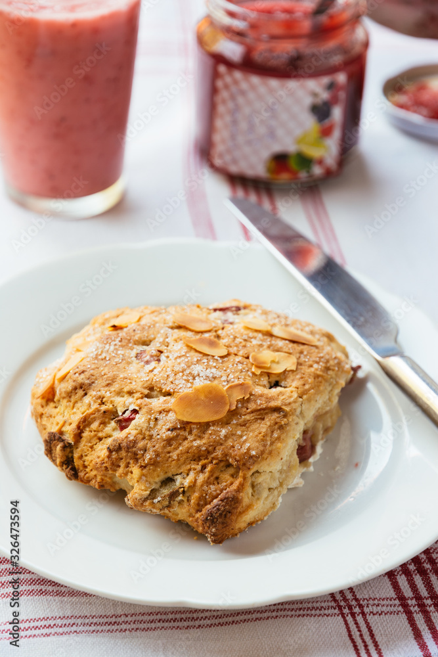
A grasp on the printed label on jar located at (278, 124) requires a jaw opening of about 6 centimetres.
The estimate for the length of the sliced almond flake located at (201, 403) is 2 centimetres.
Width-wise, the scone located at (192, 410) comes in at 8 centimetres.
